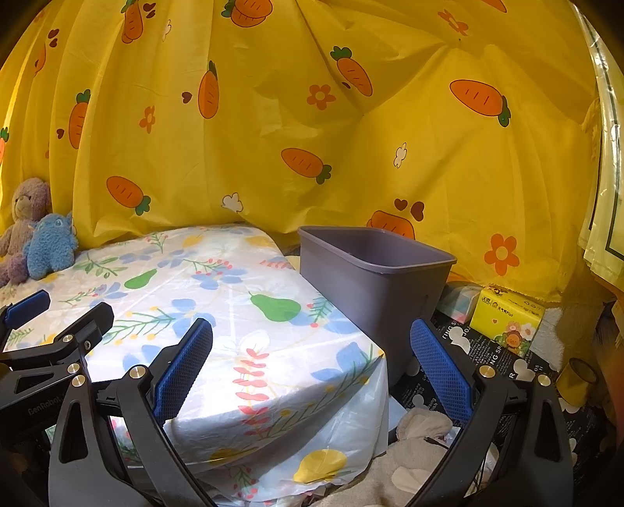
In this image, the depth of the spot at (x=190, y=434) is roughly 155 millimeters.
In this image, the depth of the spot at (x=216, y=64) is roughly 461 millimeters.
In this image, the depth of the spot at (x=119, y=295) is roughly 333 millimeters.
In this image, the depth of the spot at (x=418, y=267) is roughly 301 millimeters.
